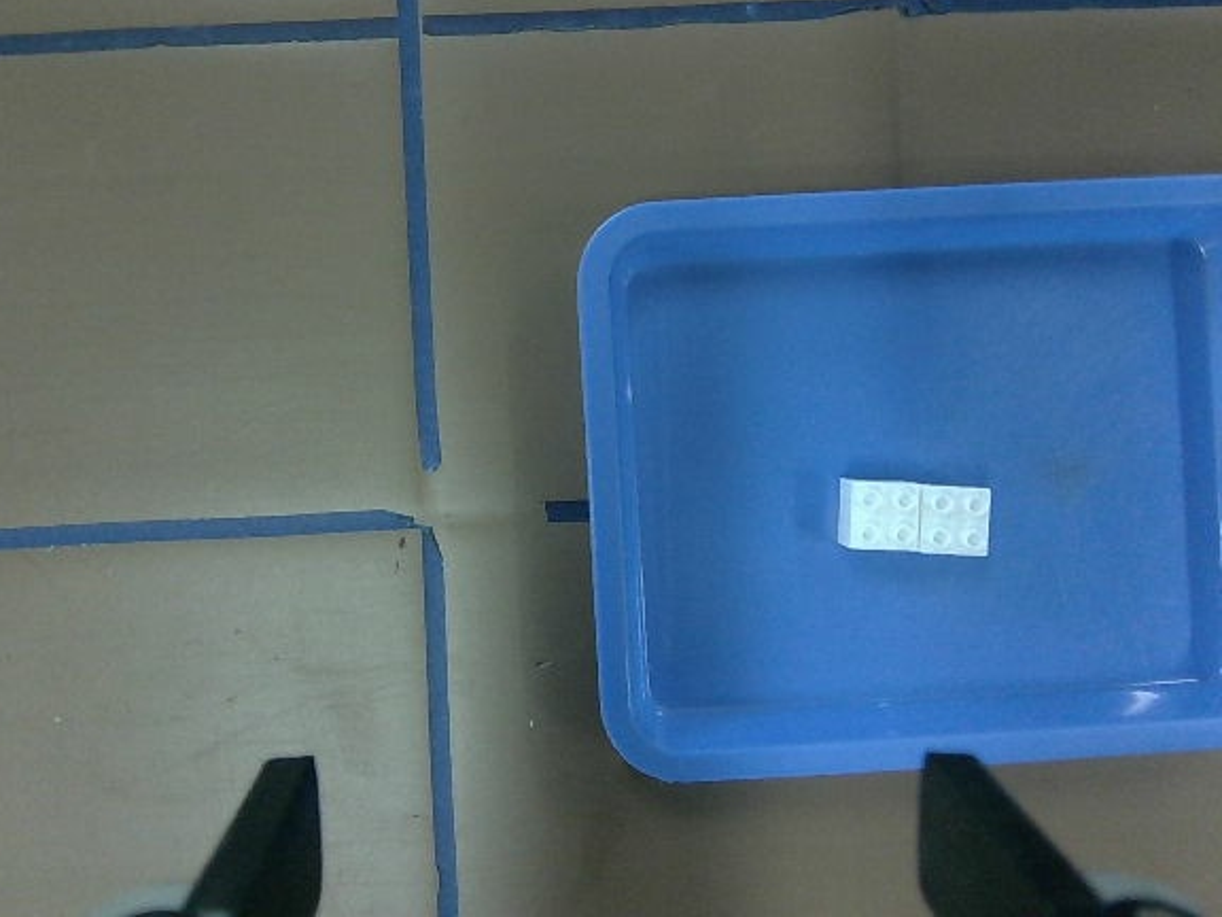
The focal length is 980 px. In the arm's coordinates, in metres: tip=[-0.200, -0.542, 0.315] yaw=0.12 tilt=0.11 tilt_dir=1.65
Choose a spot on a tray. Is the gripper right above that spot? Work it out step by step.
Tray: at (597, 514)
Going straight down, the gripper lands at: (572, 532)
Offset right in the image: about 0.010 m
Offset up in the image: about 0.012 m
Image right, in the arm's axes = (cos(yaw), sin(yaw)) = (cos(0.12), sin(0.12)) = (0.993, 0.120)
Image up, in the arm's axes = (-sin(yaw), cos(yaw)) = (-0.120, 0.993)
Move = offset right * image right + offset up * image up = 0.010 * (0.993, 0.120) + 0.012 * (-0.120, 0.993) = (0.008, 0.013) m
New position = tip + move = (-0.200, -0.542) + (0.008, 0.013) = (-0.192, -0.529) m
Distance to move = sqrt(0.008^2 + 0.013^2) = 0.015 m
Lined up (within 0.02 m)? 0.015 < 0.02, so yes
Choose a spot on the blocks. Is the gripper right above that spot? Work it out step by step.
Blocks: at (915, 514)
Going straight down, the gripper lands at: (572, 532)
Offset right in the image: about 0.160 m
Offset up in the image: about 0.010 m
Image right, in the arm's axes = (cos(yaw), sin(yaw)) = (cos(0.12), sin(0.12)) = (0.993, 0.120)
Image up, in the arm's axes = (-sin(yaw), cos(yaw)) = (-0.120, 0.993)
Move = offset right * image right + offset up * image up = 0.160 * (0.993, 0.120) + 0.010 * (-0.120, 0.993) = (0.158, 0.029) m
New position = tip + move = (-0.200, -0.542) + (0.158, 0.029) = (-0.042, -0.513) m
Distance to move = sqrt(0.158^2 + 0.029^2) = 0.161 m
Lined up (within 0.02 m)? 0.161 >= 0.02, so no
